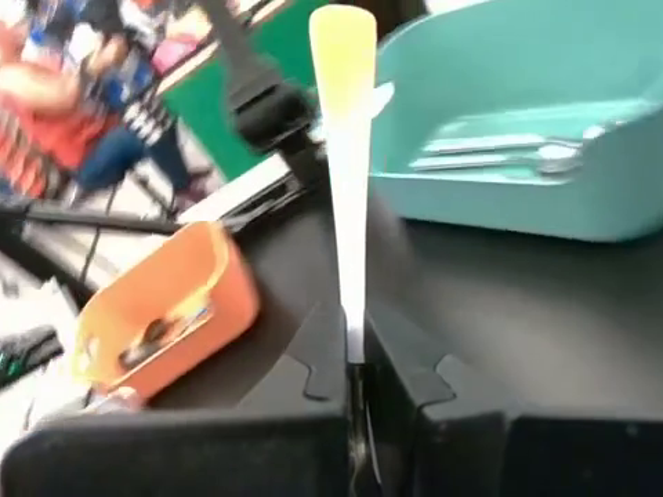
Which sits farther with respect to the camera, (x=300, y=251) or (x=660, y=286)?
(x=300, y=251)

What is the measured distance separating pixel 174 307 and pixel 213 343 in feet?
0.44

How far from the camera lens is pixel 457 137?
19.15 inches

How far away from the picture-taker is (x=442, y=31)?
0.45 meters

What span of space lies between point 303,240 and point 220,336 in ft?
0.49

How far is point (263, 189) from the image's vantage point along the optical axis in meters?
0.63

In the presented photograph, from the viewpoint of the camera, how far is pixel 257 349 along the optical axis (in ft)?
1.44

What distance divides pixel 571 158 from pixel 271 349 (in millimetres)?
298

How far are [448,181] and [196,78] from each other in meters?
1.38

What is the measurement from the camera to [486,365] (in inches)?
12.11

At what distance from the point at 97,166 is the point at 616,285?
2.23 metres

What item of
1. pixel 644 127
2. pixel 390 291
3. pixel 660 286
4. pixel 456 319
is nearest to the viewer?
pixel 644 127

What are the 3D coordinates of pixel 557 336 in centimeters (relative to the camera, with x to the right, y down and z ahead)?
(14.6, 5.7, 29.6)

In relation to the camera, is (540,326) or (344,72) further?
(540,326)

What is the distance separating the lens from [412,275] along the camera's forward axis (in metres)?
0.40

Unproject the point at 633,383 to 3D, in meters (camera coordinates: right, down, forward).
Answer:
(0.169, 0.076, 0.257)

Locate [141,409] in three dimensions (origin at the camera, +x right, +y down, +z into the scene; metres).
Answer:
(-0.204, 0.172, 0.464)

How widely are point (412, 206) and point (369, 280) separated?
8.0 centimetres

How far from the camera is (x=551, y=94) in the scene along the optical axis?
1.414 ft

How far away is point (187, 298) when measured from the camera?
0.56 meters

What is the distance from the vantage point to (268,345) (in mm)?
436

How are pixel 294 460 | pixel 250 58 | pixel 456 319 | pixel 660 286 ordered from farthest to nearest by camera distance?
1. pixel 250 58
2. pixel 456 319
3. pixel 660 286
4. pixel 294 460
